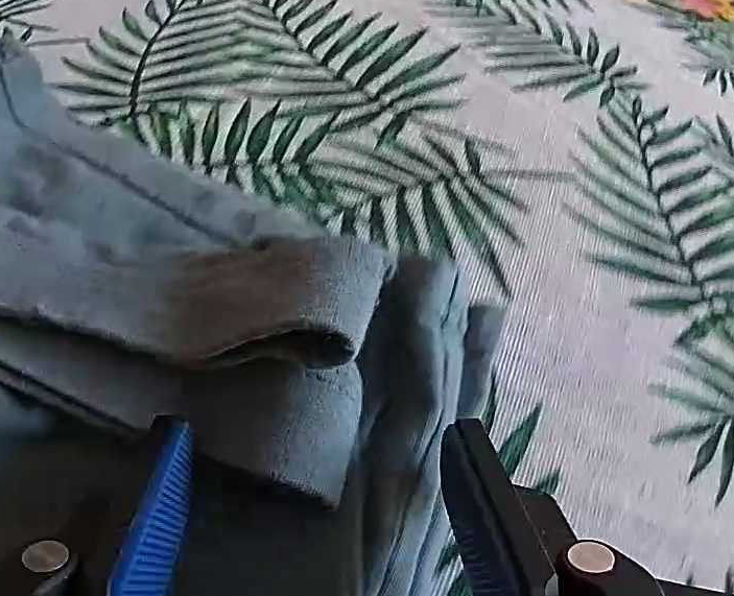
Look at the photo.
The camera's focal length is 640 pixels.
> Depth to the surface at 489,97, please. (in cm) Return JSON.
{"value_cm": 24.5}
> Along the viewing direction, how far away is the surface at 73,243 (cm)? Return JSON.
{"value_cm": 15.5}
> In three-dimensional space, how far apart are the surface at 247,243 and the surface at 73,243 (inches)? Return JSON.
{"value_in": 1.9}
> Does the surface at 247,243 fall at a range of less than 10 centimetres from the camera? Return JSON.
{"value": false}
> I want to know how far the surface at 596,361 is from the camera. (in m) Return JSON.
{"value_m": 0.173}
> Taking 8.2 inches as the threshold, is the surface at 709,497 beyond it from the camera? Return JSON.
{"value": false}
